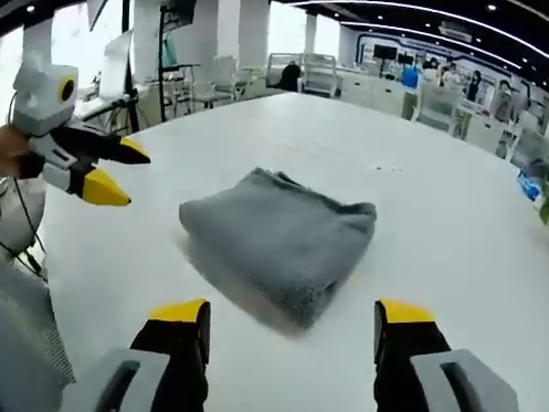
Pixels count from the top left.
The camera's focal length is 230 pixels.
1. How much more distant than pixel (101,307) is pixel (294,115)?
0.56 metres
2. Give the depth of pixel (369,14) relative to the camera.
4.50 metres
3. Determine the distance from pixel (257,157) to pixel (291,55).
2.82 metres
